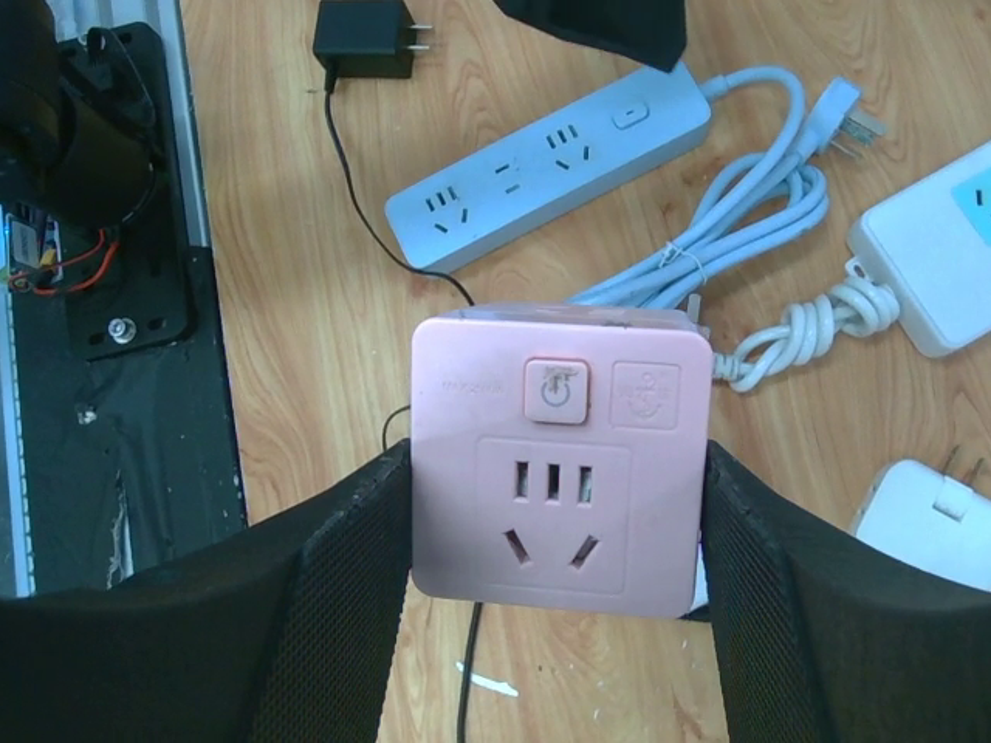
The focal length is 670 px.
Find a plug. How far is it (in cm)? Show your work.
Location: (366, 31)
Edges: (313, 46), (428, 46)
Span in pixels = 428 - 313 = 115 px
True span: about 6.3 cm
Distance from the camera = focal length * true span / span in pixels = 670 * 6.3 / 115 = 36.7 cm
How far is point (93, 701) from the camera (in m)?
0.053
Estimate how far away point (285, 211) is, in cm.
38.0
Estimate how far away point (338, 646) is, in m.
0.095
